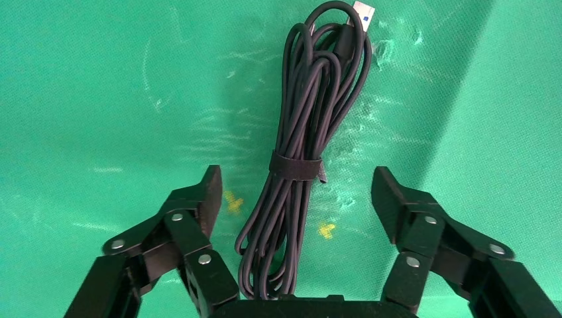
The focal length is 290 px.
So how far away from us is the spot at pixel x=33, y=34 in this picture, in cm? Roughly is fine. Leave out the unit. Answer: 17
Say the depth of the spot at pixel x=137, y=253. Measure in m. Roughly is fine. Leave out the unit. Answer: 0.10
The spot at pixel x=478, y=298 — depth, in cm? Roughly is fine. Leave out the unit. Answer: 10
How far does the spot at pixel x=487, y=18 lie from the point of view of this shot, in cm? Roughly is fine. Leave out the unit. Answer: 17
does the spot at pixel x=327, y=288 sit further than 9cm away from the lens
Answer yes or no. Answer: Yes.
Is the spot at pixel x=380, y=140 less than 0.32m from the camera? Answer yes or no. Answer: Yes.
